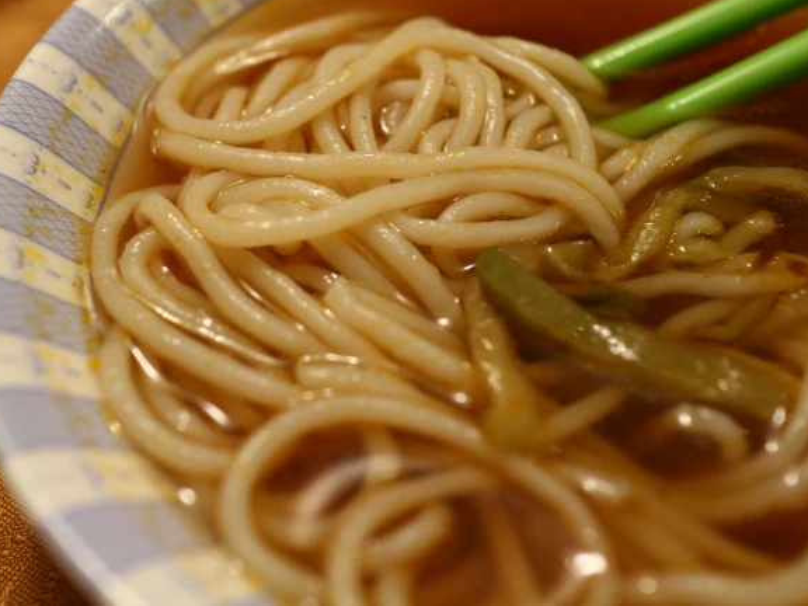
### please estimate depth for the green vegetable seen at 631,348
168 millimetres

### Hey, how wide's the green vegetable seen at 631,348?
8 millimetres

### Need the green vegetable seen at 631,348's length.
47 millimetres

